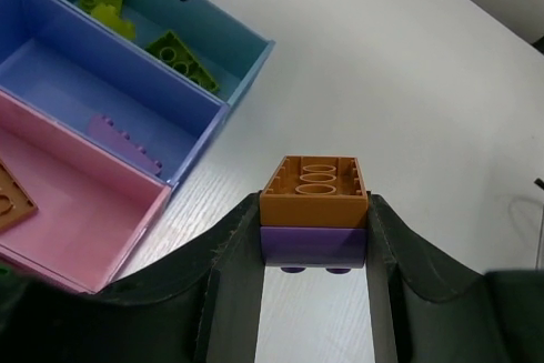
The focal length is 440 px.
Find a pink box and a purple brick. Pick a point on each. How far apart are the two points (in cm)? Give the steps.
Pink box: at (98, 203), depth ~ 32.3 cm
Purple brick: at (288, 245), depth ~ 13.0 cm
Offset across the image ~ 16.3 cm
Depth offset = 32.3 - 13.0 = 19.3 cm
Total distance = sqrt(offset across the image**2 + depth offset**2) = sqrt(16.3**2 + 19.3**2) = 25.3 cm
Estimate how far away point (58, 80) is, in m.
0.343
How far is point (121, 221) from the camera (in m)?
0.325
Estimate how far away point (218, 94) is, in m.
0.398
